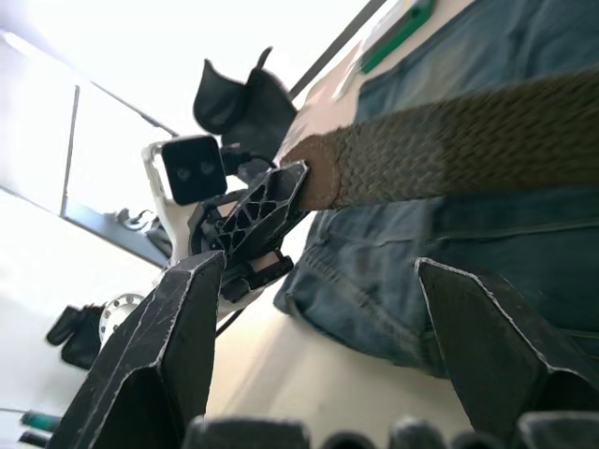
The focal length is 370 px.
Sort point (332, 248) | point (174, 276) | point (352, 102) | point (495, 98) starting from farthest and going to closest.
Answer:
point (352, 102) → point (332, 248) → point (495, 98) → point (174, 276)

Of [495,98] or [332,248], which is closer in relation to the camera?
[495,98]

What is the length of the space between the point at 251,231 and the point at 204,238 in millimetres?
43

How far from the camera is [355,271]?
0.269 m

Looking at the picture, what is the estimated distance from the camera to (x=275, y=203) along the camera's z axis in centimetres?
17.3

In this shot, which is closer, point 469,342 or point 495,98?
point 469,342

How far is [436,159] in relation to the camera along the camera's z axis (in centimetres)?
11.8

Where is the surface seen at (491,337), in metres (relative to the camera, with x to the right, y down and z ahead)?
(0.037, 0.022, 0.070)

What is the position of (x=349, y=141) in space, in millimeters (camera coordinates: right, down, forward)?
(18, -31, 139)

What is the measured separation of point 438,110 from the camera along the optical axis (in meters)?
0.114

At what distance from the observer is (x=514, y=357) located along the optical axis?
0.064m

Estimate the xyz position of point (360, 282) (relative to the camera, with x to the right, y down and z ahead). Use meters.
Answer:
(0.040, 0.041, 0.253)

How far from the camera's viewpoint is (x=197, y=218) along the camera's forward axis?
0.222 metres

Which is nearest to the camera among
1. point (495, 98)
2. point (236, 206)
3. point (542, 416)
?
point (542, 416)

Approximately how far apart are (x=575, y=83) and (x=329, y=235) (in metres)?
0.262

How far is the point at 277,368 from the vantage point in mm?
342

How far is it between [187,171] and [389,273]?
0.462 feet

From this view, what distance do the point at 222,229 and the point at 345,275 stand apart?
113mm

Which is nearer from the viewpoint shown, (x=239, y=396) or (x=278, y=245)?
(x=278, y=245)

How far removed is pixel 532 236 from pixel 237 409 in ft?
1.052

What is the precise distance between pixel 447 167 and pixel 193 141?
0.166 m

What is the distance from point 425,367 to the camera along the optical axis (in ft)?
0.586

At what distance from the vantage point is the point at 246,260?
0.214 meters
